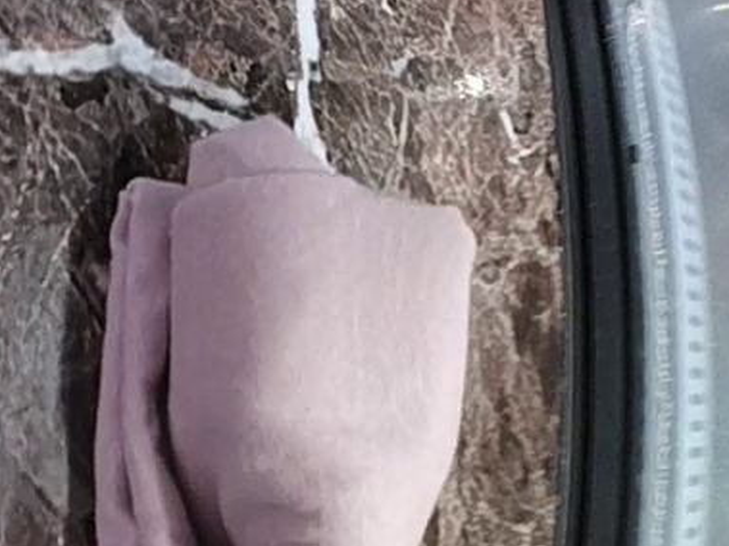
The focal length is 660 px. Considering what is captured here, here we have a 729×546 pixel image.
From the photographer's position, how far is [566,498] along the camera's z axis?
175 mm

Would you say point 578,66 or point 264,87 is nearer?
point 264,87

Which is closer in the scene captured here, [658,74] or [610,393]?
[610,393]

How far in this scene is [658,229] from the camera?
0.779ft

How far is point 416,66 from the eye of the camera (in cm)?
15.4

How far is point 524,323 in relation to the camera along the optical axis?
0.170m

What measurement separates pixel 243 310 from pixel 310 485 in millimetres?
22

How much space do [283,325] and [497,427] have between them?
0.096 metres

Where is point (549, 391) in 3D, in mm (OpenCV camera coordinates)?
(51, 32, 175)

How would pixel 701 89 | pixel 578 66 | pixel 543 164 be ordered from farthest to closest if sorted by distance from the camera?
pixel 701 89 > pixel 578 66 > pixel 543 164

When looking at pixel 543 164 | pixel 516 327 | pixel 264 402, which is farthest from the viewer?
pixel 543 164

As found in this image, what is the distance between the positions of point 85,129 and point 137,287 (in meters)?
0.029

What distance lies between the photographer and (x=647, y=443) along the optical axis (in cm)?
21.3

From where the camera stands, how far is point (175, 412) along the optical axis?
0.081 m

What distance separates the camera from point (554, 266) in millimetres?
185

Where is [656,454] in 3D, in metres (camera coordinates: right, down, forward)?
(0.105, 0.065, 0.214)

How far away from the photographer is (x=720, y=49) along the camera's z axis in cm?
38.6

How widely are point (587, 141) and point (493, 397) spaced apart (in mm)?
102

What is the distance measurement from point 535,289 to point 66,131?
12.7 cm

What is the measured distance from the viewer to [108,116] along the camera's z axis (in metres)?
0.098

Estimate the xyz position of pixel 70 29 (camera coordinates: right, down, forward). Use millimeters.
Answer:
(-48, -40, 95)

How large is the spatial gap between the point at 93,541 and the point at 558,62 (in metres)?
0.194

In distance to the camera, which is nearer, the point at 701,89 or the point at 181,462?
the point at 181,462
